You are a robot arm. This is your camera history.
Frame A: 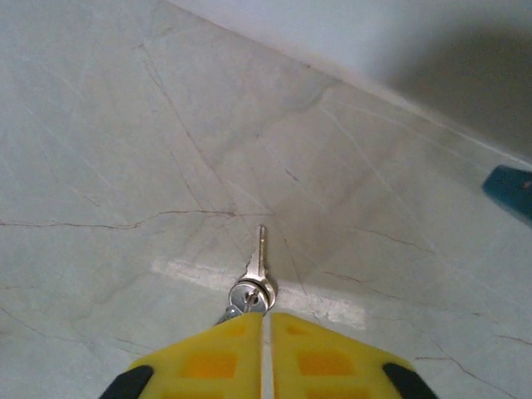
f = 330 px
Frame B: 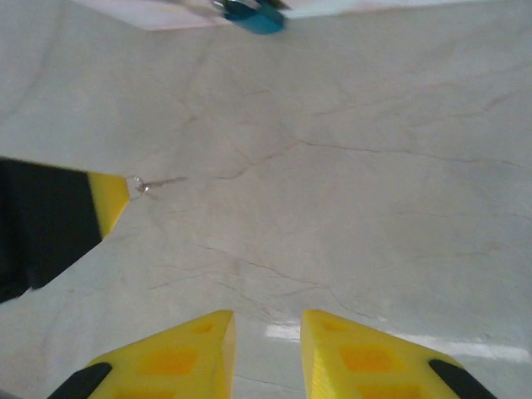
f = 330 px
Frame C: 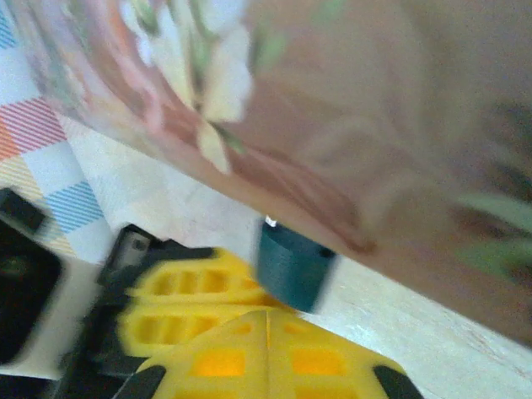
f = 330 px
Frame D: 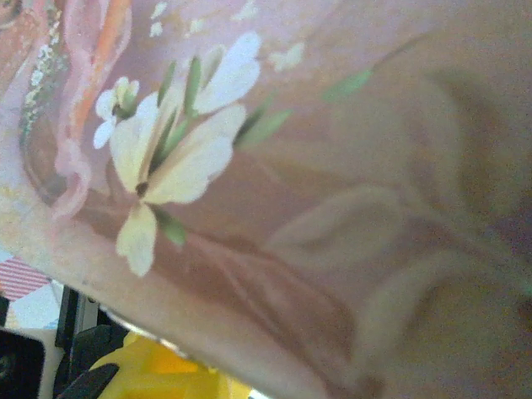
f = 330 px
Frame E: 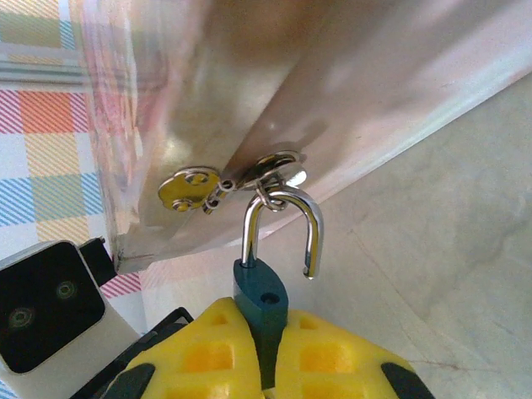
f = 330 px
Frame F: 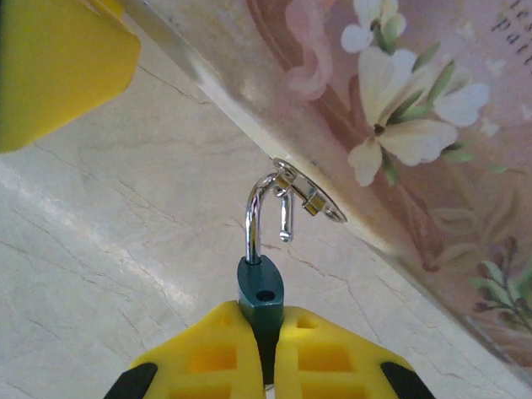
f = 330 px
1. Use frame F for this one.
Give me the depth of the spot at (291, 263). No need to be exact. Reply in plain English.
About 166 millimetres from the camera.
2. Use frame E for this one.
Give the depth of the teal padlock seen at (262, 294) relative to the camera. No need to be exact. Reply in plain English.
It's 80 millimetres away.
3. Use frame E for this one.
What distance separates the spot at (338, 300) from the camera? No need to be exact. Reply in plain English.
About 151 millimetres from the camera.
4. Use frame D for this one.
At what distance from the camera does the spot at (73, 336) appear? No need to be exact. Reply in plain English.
The camera is 162 millimetres from the spot at (73, 336).
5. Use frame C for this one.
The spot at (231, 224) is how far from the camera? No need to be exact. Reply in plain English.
Looks like 254 millimetres.
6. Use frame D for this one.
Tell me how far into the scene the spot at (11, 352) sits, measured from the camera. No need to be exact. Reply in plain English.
Maybe 118 millimetres.
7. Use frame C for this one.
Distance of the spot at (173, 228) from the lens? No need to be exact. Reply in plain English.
I'd estimate 363 millimetres.
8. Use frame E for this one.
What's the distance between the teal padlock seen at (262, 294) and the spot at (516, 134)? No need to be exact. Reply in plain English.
Just about 76 millimetres.
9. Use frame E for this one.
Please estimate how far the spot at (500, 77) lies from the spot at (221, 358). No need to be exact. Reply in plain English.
About 92 millimetres, straight-line.
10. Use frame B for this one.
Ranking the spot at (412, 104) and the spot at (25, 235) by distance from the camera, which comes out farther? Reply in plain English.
I'd go with the spot at (412, 104).
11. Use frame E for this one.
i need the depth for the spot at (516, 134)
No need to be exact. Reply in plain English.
That's 84 millimetres.
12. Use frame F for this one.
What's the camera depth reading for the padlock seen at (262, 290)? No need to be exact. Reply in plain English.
It's about 82 millimetres away.
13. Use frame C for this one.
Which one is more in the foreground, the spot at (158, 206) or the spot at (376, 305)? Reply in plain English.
The spot at (376, 305) is nearer.
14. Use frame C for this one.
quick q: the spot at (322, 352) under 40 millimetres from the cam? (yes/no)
no
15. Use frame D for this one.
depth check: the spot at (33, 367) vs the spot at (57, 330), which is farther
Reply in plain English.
The spot at (57, 330) is the more distant one.
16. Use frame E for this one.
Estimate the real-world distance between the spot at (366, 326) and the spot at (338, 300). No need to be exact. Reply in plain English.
18 millimetres or so.
